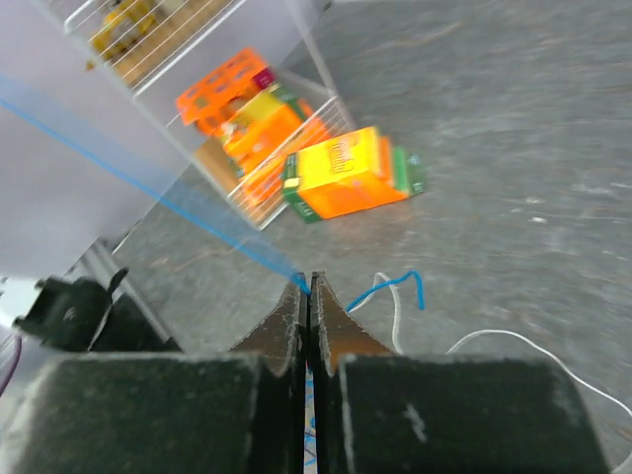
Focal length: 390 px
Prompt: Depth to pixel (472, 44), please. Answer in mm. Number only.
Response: 560

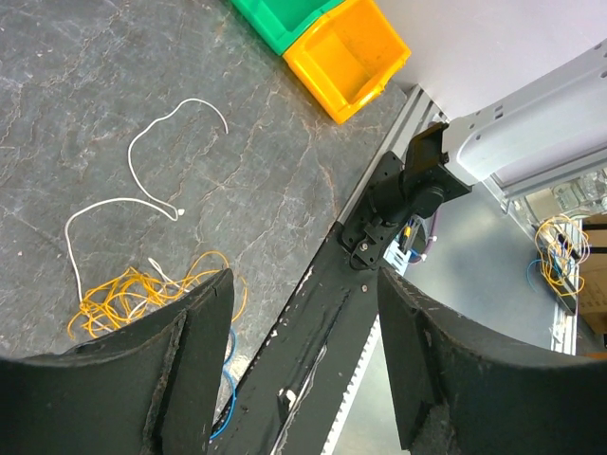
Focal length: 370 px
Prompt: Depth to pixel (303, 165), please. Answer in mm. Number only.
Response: 490

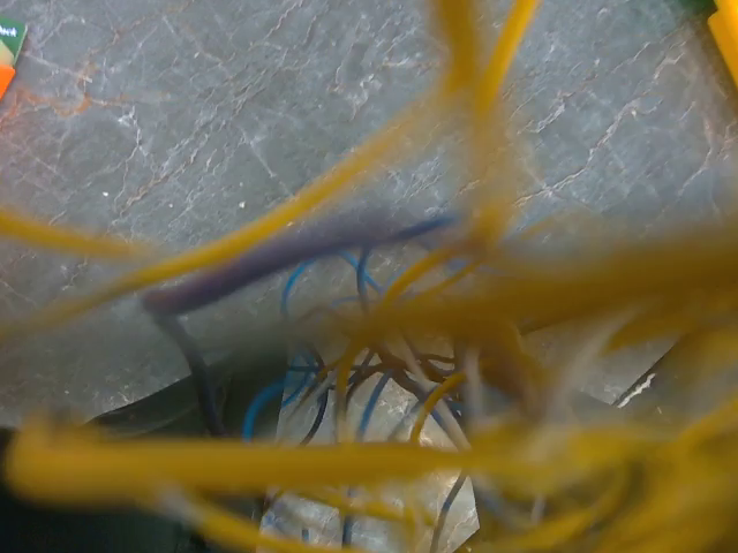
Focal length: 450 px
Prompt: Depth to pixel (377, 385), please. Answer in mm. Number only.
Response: 242

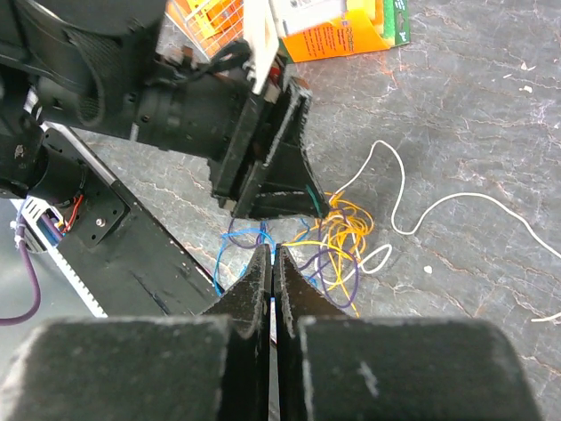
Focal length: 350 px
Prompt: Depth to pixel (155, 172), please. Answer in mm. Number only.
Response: 432

